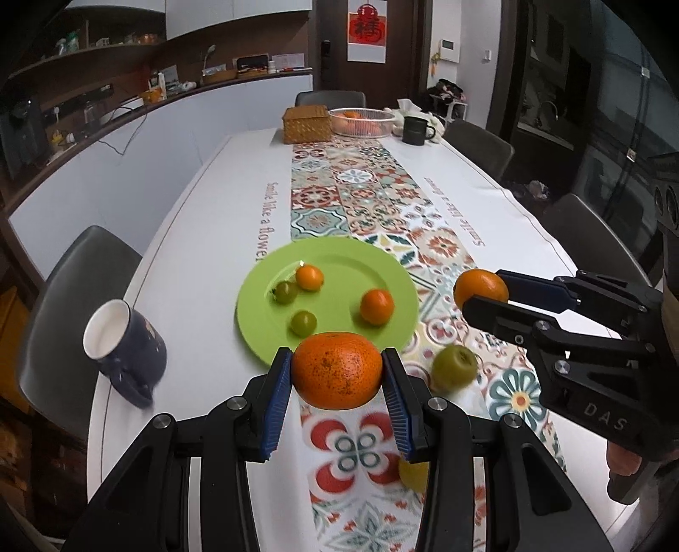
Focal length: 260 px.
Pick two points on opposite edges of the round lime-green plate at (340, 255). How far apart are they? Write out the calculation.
Physical span: about 22.3 cm
Edges: (235, 309), (414, 285)
Span in pixels = sqrt((414 - 235)^2 + (309 - 285)^2) = 181 px
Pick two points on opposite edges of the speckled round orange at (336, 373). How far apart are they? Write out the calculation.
Physical span: about 3.4 cm
Edges: (336, 331), (336, 410)
Span in pixels = 410 - 331 = 79 px
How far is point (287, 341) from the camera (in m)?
0.283
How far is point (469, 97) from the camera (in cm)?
147.0
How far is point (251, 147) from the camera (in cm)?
76.4
